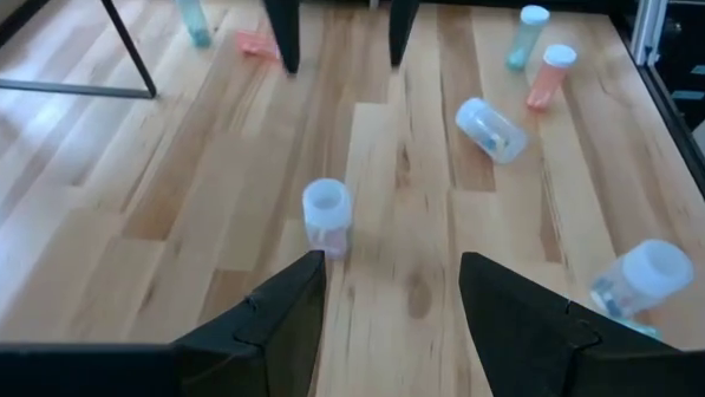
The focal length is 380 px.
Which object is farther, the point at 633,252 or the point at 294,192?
the point at 294,192

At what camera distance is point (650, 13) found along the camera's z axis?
1.370 feet

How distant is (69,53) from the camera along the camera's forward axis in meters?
0.436

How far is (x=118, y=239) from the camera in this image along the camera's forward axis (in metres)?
0.302

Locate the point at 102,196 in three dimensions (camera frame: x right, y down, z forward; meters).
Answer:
(-0.209, -0.001, 0.325)

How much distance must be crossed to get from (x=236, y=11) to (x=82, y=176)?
10.93 inches

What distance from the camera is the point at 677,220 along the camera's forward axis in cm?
30.8

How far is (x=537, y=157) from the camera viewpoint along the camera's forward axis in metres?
0.347

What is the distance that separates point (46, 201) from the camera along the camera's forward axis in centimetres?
32.2

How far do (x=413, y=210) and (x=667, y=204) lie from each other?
220mm

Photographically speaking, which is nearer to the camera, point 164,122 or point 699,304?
point 699,304

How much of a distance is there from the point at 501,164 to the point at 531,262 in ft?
0.318

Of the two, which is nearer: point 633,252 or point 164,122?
point 633,252

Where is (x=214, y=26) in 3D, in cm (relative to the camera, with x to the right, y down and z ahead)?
(-16.6, -20.7, 46.7)

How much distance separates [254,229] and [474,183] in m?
0.189

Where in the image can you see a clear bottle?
(325, 213)

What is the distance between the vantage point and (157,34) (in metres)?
0.457

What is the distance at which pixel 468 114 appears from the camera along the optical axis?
1.134ft
